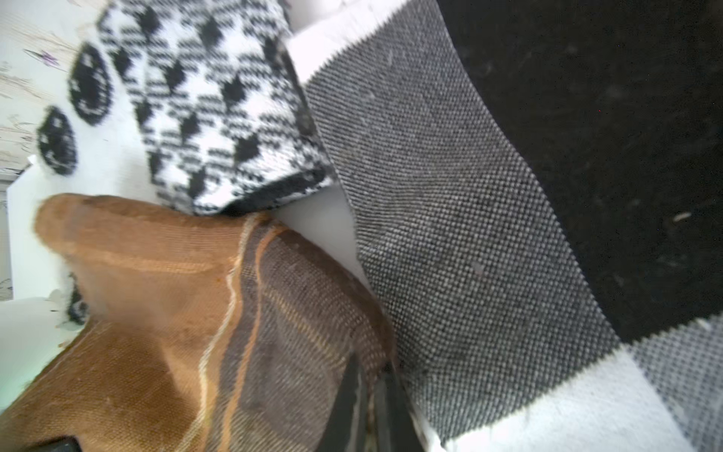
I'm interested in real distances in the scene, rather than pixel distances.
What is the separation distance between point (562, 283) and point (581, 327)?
0.015 metres

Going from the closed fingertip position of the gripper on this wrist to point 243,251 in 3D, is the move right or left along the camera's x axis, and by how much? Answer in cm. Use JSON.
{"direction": "left", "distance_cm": 7.1}

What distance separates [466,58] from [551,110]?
0.134ft

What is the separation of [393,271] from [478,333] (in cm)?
4.0

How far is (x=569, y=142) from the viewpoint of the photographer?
0.317ft

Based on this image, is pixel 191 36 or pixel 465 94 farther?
pixel 191 36

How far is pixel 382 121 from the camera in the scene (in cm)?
11.9

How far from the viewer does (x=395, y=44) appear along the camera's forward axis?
120mm

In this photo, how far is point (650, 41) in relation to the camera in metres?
0.089

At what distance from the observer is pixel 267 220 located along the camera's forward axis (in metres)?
0.152

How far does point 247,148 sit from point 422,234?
0.354ft

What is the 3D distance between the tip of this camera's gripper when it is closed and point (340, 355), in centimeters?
1.2

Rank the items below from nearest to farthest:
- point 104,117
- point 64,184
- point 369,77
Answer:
1. point 369,77
2. point 104,117
3. point 64,184

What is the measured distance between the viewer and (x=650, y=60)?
8.8cm

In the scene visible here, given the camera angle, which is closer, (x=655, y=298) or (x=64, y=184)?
(x=655, y=298)

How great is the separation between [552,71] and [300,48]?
0.365ft

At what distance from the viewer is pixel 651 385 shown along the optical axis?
86 millimetres

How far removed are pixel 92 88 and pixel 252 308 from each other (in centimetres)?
22.2

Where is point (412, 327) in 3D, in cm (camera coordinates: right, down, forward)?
(2.1, 4.0, 10.6)

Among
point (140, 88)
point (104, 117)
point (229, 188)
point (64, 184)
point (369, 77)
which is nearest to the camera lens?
point (369, 77)

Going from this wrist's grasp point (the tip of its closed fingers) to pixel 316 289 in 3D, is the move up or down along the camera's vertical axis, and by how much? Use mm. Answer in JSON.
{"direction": "up", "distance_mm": 23}

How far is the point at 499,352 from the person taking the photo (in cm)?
10.0

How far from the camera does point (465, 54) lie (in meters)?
0.113

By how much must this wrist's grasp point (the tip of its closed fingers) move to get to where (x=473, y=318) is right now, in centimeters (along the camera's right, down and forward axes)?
(4.4, -1.6, 0.7)

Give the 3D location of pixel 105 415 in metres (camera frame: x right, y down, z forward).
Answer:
(-0.172, 0.119, 0.170)

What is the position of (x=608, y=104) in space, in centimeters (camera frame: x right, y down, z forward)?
(9.0, -4.1, 9.2)

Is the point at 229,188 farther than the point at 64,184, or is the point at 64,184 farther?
the point at 64,184
